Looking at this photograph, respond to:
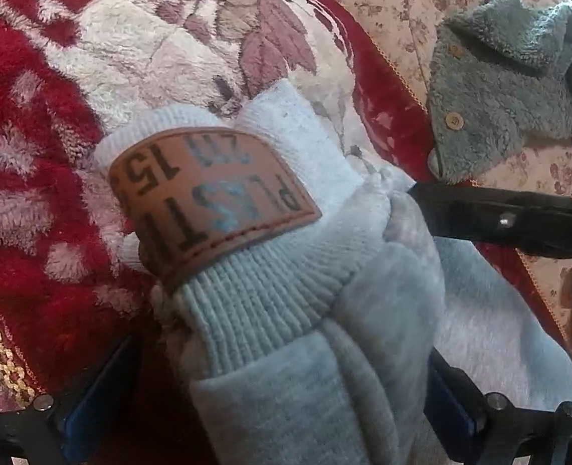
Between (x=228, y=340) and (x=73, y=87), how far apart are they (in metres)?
0.124

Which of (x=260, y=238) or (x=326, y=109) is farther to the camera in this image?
(x=326, y=109)

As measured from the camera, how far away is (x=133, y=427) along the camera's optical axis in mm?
83

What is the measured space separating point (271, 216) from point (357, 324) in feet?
0.105

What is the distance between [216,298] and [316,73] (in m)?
0.256

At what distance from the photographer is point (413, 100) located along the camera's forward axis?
379 mm

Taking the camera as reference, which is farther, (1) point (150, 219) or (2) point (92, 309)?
(2) point (92, 309)

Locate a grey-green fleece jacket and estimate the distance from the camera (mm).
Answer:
(503, 82), 329 mm

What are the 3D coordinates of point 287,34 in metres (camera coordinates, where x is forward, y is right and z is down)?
(0.224, 0.003, -0.169)

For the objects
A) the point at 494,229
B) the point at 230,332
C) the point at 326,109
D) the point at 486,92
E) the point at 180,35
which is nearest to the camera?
the point at 230,332

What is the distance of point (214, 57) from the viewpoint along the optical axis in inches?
6.44

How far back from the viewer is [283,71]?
218 mm

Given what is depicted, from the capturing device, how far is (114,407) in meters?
0.076

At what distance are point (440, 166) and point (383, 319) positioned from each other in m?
0.366

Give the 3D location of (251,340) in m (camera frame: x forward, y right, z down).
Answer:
(0.061, -0.007, 0.022)

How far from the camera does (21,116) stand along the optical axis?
8.2cm

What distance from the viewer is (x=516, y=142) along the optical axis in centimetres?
33.7

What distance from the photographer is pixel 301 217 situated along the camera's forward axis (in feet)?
0.254
